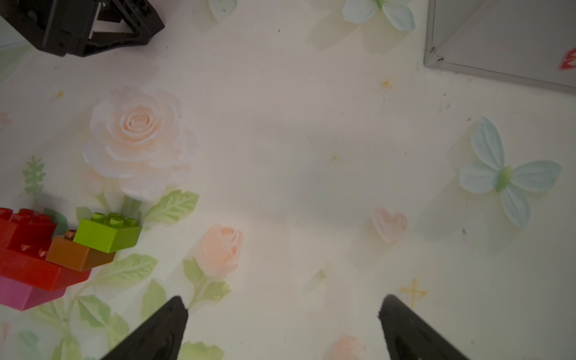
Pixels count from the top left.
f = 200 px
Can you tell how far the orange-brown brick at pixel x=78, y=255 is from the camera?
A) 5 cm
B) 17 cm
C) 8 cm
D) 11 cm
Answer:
B)
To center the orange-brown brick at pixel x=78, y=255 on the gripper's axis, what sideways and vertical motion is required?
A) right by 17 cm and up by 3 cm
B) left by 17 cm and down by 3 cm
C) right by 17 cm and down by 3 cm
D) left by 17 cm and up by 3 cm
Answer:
B)
